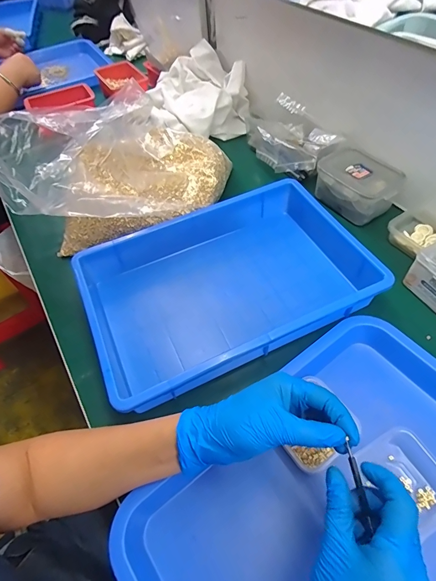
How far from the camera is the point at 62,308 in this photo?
0.519 m

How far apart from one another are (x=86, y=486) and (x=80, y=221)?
37.3 cm

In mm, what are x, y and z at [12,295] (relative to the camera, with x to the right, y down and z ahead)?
(-937, 22, 1565)

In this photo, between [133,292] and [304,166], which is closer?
[133,292]

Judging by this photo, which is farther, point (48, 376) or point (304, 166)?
point (48, 376)

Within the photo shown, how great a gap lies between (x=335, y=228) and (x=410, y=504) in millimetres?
360

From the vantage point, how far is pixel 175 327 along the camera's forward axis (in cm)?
47.1

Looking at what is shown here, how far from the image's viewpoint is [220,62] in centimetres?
79.4

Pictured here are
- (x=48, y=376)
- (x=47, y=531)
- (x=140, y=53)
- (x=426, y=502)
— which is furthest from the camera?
(x=48, y=376)

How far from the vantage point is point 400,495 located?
0.765ft

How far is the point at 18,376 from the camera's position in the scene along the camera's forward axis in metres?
1.320

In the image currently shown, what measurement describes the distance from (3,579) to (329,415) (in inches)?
10.20

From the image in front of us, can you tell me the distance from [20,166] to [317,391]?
563mm

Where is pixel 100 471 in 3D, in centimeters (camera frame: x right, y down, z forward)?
(-11.1, 17.1, 32.4)

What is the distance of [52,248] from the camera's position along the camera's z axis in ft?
1.925

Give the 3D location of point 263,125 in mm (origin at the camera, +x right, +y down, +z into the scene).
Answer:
(86, -312, 648)

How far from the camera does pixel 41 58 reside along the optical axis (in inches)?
42.24

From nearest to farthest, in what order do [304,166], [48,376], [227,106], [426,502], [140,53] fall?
[426,502] → [304,166] → [227,106] → [140,53] → [48,376]

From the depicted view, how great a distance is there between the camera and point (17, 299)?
5.124 feet

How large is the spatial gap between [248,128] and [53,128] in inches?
14.80

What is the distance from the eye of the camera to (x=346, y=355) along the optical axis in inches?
17.19

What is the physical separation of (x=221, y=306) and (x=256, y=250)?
12.3 cm

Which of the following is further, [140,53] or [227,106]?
[140,53]
